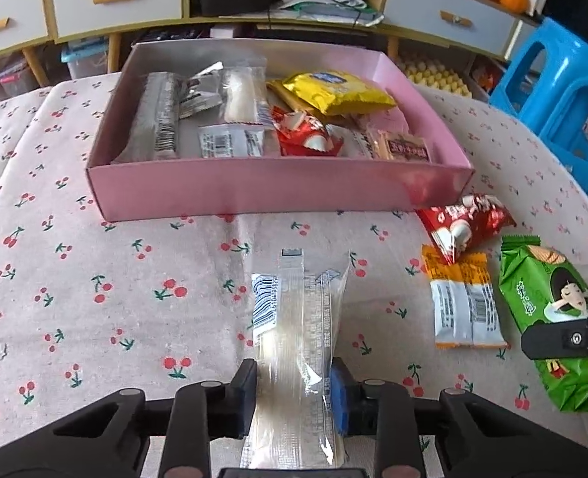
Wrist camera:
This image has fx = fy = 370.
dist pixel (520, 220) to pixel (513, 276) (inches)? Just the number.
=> 4.8
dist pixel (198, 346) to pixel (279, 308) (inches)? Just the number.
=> 2.1
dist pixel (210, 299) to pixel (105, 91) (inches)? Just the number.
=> 10.6
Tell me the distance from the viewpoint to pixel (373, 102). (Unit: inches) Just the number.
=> 10.4
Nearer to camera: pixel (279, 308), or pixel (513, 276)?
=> pixel (279, 308)
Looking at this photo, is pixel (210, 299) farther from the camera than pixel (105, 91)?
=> No
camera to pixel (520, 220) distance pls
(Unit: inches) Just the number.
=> 11.1
